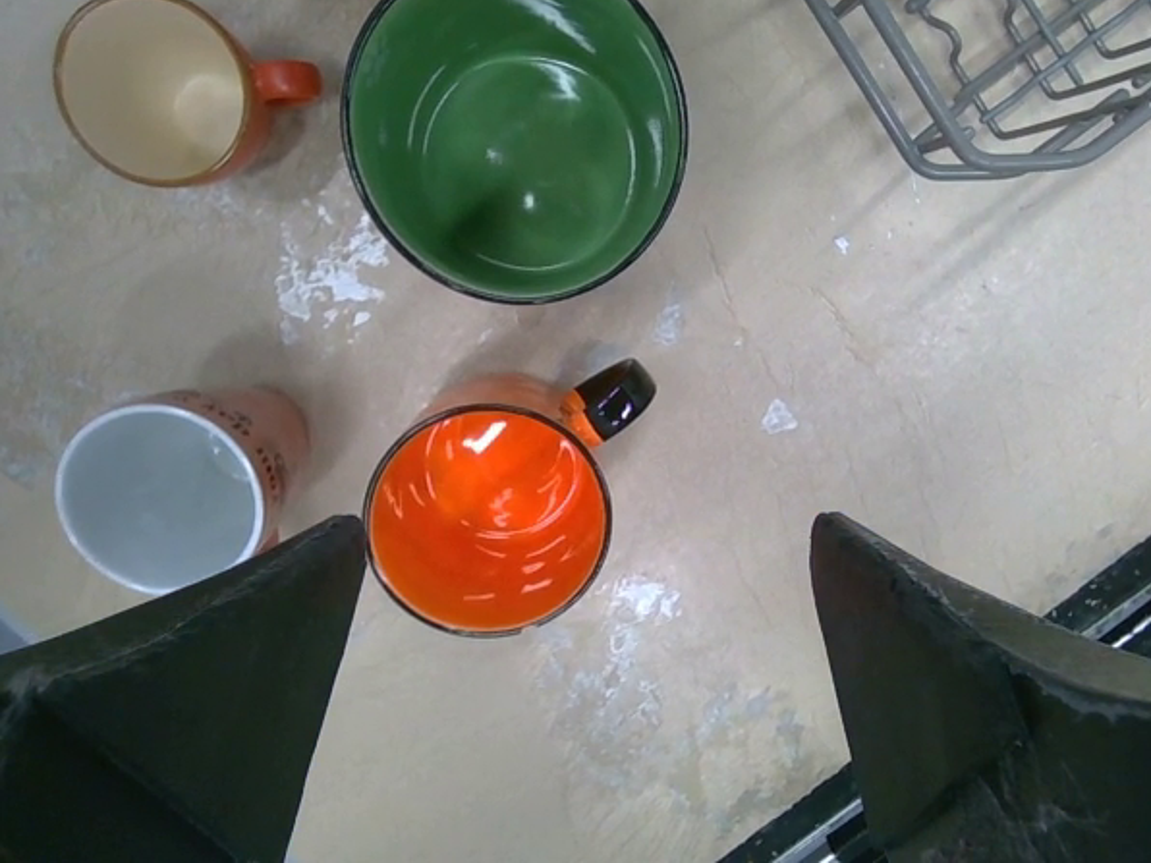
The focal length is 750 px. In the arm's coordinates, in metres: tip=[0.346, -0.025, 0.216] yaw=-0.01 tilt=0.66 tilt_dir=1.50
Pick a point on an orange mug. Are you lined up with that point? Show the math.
Orange mug: pixel (489, 516)
Spot straight below the gripper: (583, 413)
Error right in the picture ≈ -0.043 m
Error up in the picture ≈ -0.062 m
Picture right, in the arm's axes = (cos(yaw), sin(yaw)) = (cos(-0.01), sin(-0.01)) = (1.000, -0.010)
Picture up, in the arm's axes = (-sin(yaw), cos(yaw)) = (0.010, 1.000)
Move = error right × picture right + error up × picture up = -0.043 × (1.000, -0.010) + (-0.062) × (0.010, 1.000) = (-0.044, -0.062) m
Target = tip + move = (0.346, -0.025) + (-0.044, -0.062) = (0.302, -0.087) m
Distance to move = √((-0.044)² + (-0.062)²) = 0.076 m
Lined up (within 0.02 m)? 0.076 ≥ 0.02, so no
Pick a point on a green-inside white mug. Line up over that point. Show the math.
Green-inside white mug: pixel (512, 120)
Spot straight below the gripper: (583, 413)
Error right in the picture ≈ -0.029 m
Error up in the picture ≈ 0.114 m
Picture right, in the arm's axes = (cos(yaw), sin(yaw)) = (cos(-0.01), sin(-0.01)) = (1.000, -0.010)
Picture up, in the arm's axes = (-sin(yaw), cos(yaw)) = (0.010, 1.000)
Move = error right × picture right + error up × picture up = -0.029 × (1.000, -0.010) + 0.114 × (0.010, 1.000) = (-0.028, 0.114) m
Target = tip + move = (0.346, -0.025) + (-0.028, 0.114) = (0.318, 0.089) m
Distance to move = √((-0.028)² + 0.114²) = 0.117 m
Lined up already (within 0.02 m)? 0.117 ≥ 0.02, so no
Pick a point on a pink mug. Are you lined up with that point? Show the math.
Pink mug: pixel (165, 497)
Spot straight below the gripper: (583, 413)
Error right in the picture ≈ -0.161 m
Error up in the picture ≈ -0.036 m
Picture right, in the arm's axes = (cos(yaw), sin(yaw)) = (cos(-0.01), sin(-0.01)) = (1.000, -0.010)
Picture up, in the arm's axes = (-sin(yaw), cos(yaw)) = (0.010, 1.000)
Move = error right × picture right + error up × picture up = -0.161 × (1.000, -0.010) + (-0.036) × (0.010, 1.000) = (-0.161, -0.034) m
Target = tip + move = (0.346, -0.025) + (-0.161, -0.034) = (0.185, -0.059) m
Distance to move = √((-0.161)² + (-0.034)²) = 0.165 m
Lined up (within 0.02 m)? 0.165 ≥ 0.02, so no
